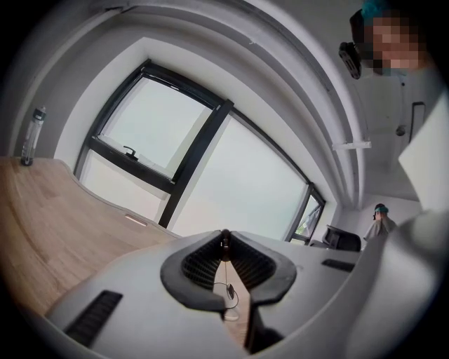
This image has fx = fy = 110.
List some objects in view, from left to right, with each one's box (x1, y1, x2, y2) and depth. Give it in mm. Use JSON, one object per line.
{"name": "black framed window", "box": [75, 60, 311, 240], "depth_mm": 804}
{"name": "black framed window", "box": [289, 184, 326, 244], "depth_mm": 1799}

